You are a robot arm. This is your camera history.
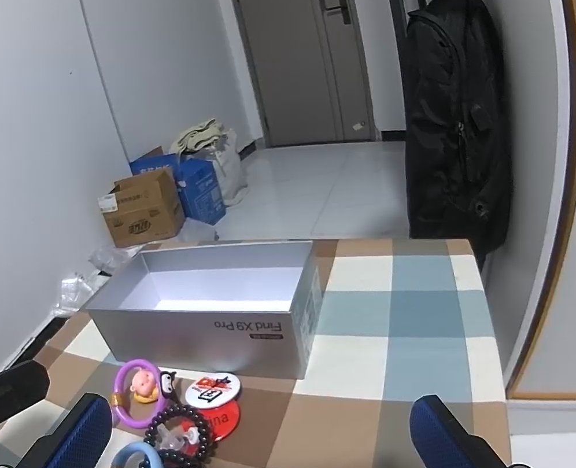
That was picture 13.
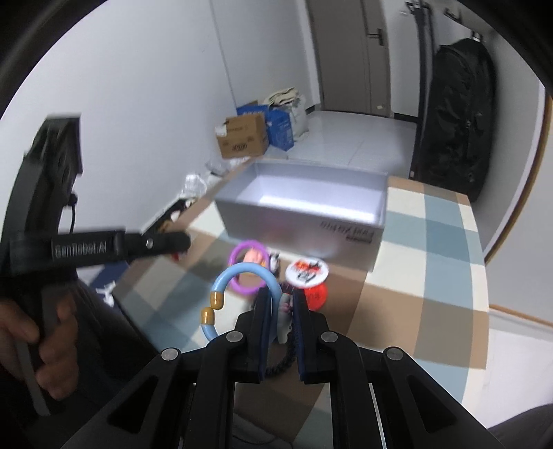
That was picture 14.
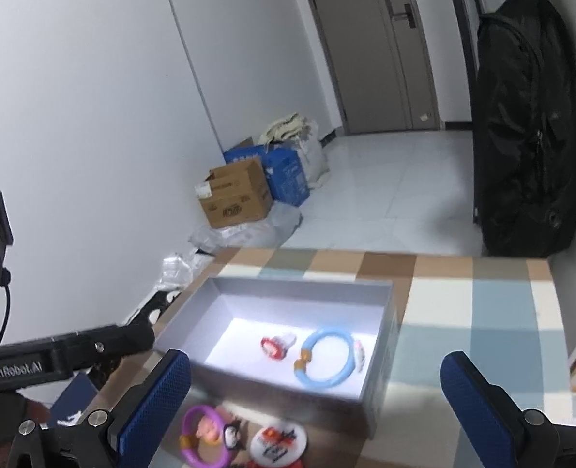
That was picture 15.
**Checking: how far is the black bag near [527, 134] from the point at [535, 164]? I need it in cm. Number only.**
4.4

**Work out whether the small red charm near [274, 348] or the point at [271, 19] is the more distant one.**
point at [271, 19]

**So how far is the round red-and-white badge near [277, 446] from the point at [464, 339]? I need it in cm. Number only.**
16.9

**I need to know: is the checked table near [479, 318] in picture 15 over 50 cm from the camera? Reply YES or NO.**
NO

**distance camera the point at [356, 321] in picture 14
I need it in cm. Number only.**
16.8

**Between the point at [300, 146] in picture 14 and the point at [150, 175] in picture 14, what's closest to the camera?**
point at [150, 175] in picture 14

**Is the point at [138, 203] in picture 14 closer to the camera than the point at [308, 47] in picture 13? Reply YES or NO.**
YES

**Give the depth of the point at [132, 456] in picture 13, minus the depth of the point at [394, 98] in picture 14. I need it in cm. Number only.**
-149.0

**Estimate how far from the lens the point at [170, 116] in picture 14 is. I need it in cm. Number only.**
84.5

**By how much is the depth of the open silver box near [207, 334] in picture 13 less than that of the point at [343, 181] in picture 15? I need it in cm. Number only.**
141.5

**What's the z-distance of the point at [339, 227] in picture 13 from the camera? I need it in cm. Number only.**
137.0

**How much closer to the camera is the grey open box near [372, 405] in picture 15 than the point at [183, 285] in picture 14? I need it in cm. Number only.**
6.9

